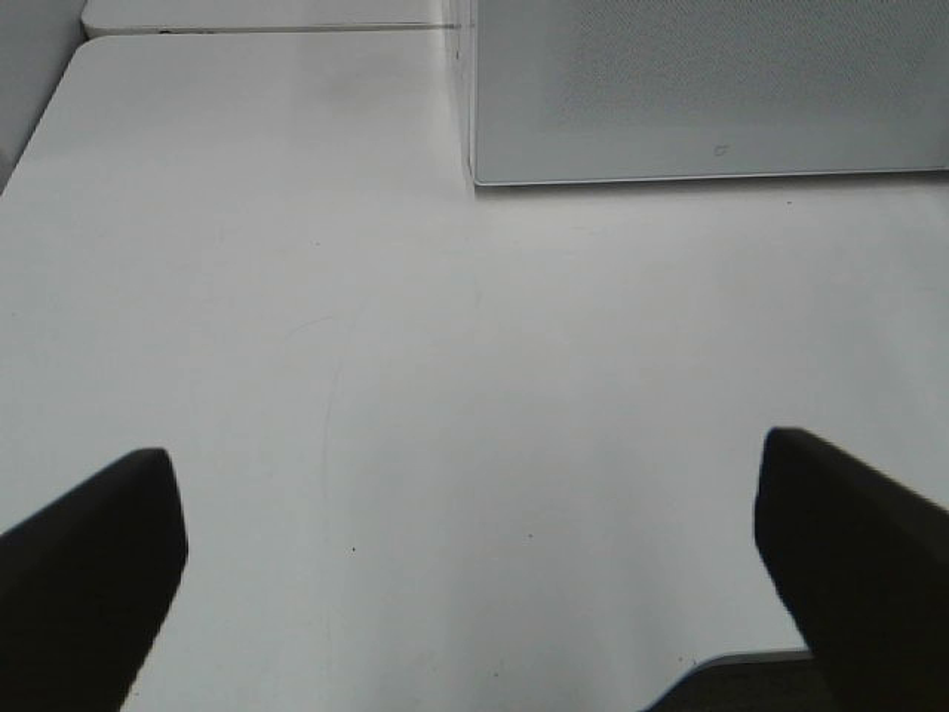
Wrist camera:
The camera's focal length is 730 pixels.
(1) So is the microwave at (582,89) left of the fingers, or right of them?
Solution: Looks like right.
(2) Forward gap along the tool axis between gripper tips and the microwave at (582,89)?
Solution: I'd say 16.0 inches.
